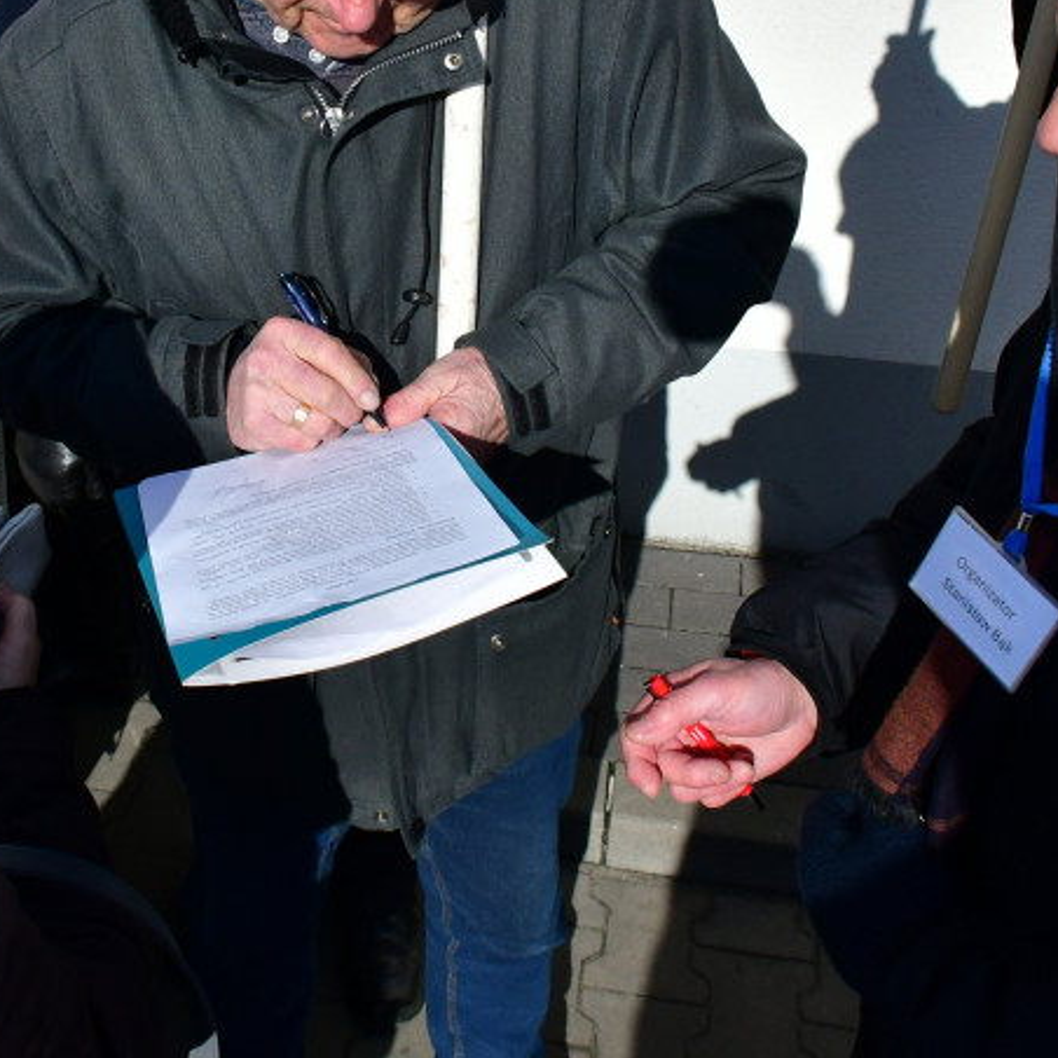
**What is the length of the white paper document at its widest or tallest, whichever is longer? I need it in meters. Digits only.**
0.260

